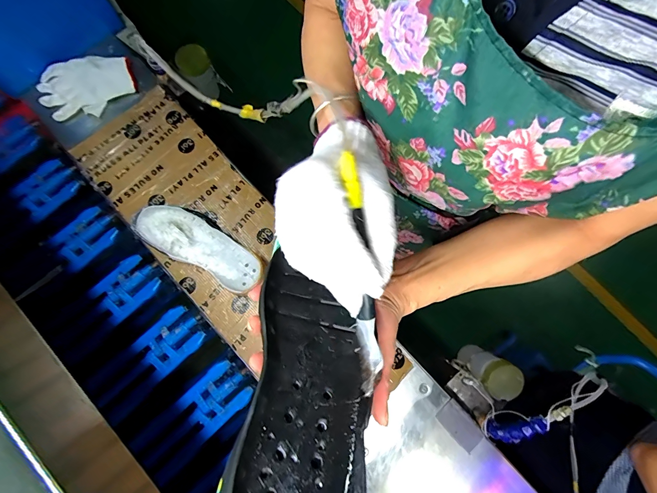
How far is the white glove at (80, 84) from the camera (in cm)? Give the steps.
Edges: (38, 99), (134, 80)
Actual span ≈ 21.3 cm
Span in pixels = √((134 − 38)² + (99 − 80)²) = 98 px
Focal length ≈ 330 px
Depth = focal length × actual span ÷ span in pixels = 330 × 21.3 ÷ 98 = 71.7 cm
